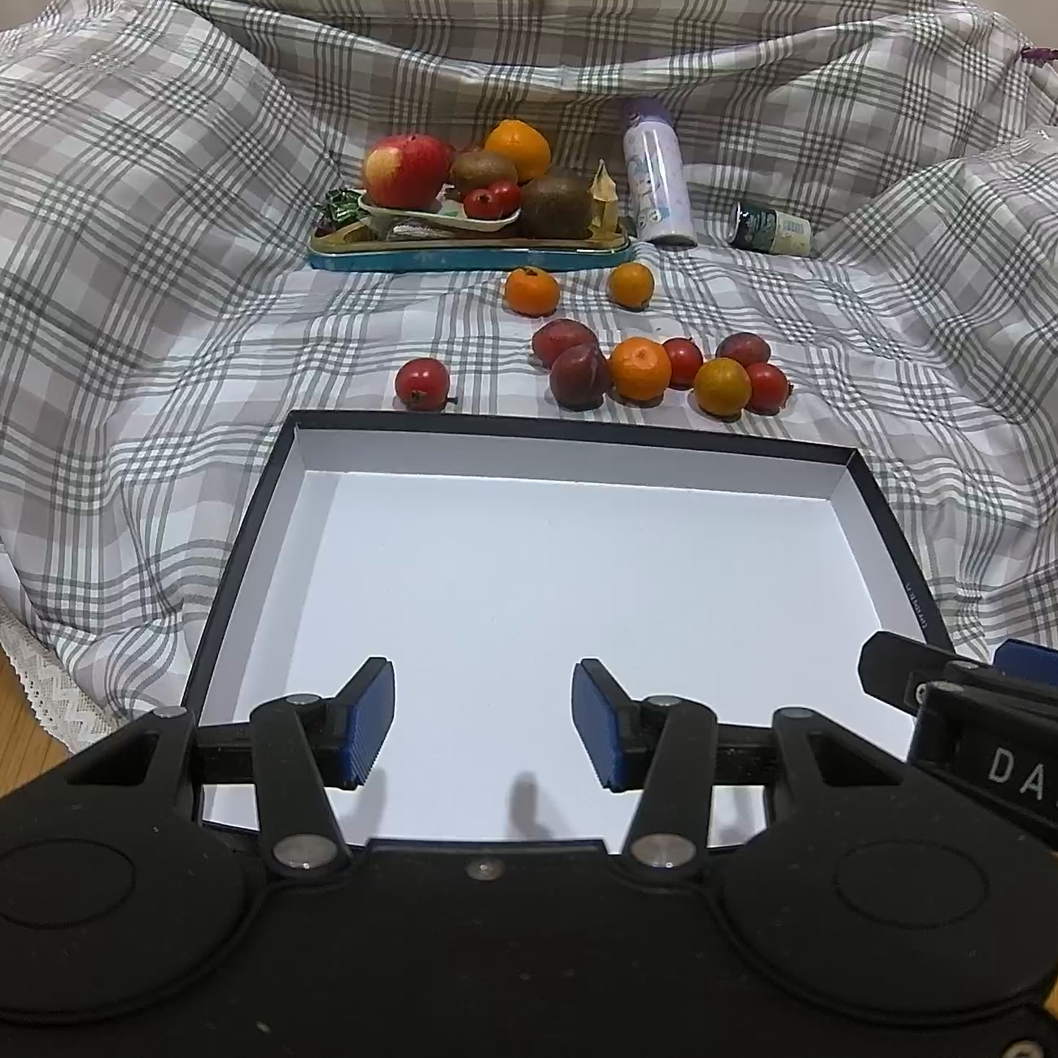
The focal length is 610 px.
Question: From this photo, how wide is the orange at [637, 365]?
Answer: about 4.1 centimeters

Question: Of the two, the red tomato at [425, 380] and the big apple, which is closest to the camera?
Answer: the red tomato

Question: distance from camera to the orange at [637, 365]?
Answer: about 37.3 centimeters

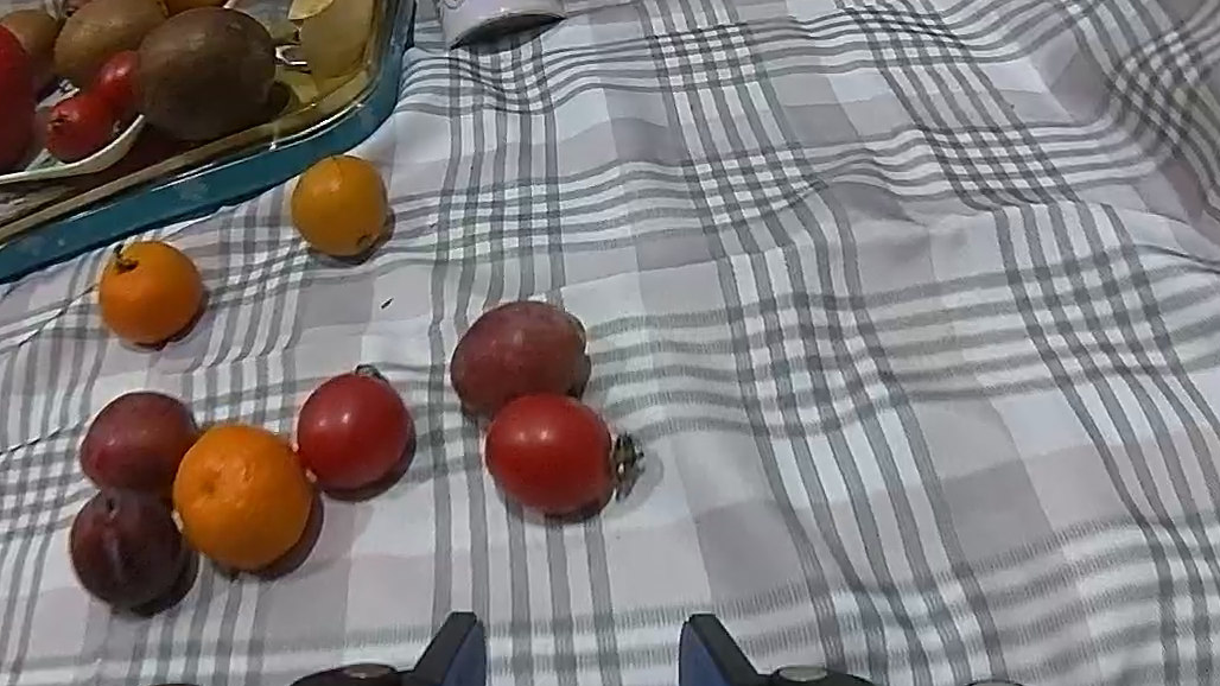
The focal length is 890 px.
Question: From this photo, how wide is the plum at [522, 349]?
Answer: about 2.7 centimeters

Question: distance from camera to the grey-and-white plaid cloth?
Answer: about 26.8 centimeters

